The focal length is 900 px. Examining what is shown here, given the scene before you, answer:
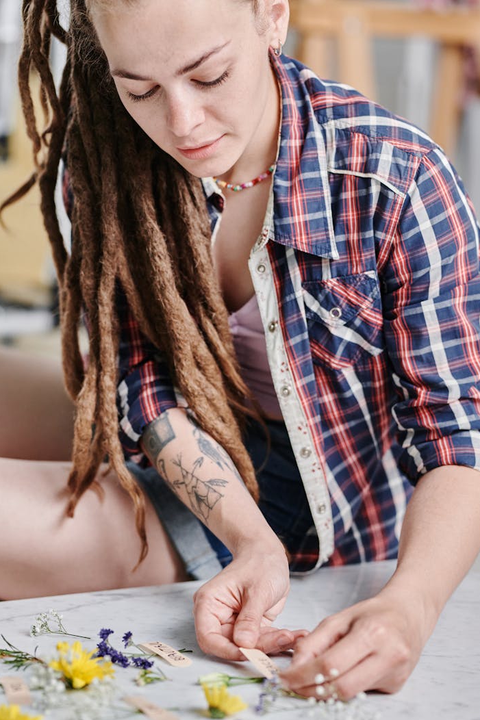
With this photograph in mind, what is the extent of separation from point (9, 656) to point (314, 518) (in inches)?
18.7

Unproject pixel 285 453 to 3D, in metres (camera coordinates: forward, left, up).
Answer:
(1.37, -0.07, -0.14)

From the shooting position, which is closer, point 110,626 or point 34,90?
point 110,626

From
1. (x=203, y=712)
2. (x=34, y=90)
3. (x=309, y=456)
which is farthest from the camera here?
(x=34, y=90)

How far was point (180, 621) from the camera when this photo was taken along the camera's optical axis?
3.58 feet

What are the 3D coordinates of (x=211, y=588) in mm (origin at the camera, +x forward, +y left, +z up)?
(1006, 32, -255)

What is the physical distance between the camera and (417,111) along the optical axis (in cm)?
452

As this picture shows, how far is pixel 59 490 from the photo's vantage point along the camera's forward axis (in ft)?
4.28

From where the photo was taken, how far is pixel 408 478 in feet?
4.01

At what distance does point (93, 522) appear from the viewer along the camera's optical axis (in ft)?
4.21

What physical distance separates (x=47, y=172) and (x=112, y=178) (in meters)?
0.14

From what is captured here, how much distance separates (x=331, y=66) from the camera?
353cm

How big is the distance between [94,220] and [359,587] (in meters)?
0.64

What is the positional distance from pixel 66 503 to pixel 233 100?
1.98 ft

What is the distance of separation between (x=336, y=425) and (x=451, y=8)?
9.59 ft

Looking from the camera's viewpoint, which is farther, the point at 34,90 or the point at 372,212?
the point at 34,90

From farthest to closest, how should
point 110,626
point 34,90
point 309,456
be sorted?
1. point 34,90
2. point 309,456
3. point 110,626

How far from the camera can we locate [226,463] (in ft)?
4.06

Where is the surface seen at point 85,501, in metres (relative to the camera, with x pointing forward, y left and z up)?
(1.30, 0.22, -0.20)

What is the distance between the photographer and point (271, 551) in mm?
1078

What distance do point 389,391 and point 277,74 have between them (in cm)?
48

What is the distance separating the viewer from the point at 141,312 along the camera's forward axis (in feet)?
4.22

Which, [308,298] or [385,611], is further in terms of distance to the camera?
[308,298]
